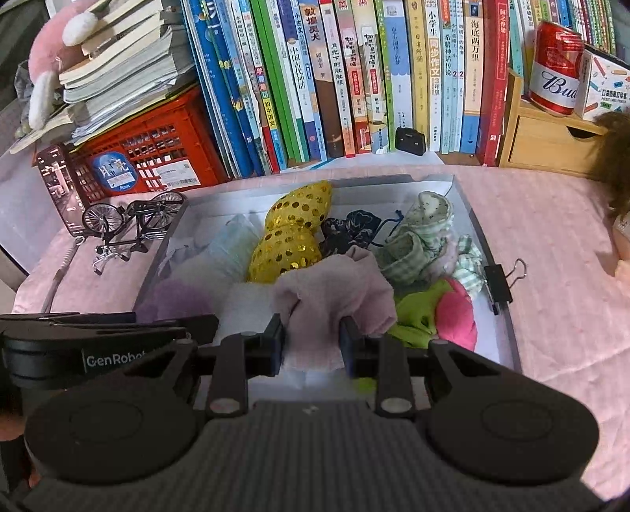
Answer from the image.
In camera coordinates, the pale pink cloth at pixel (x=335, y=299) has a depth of 0.131 meters.
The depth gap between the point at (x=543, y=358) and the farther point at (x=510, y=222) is 0.090 meters.
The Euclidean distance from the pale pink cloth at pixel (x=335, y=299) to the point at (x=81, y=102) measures 0.408 meters.
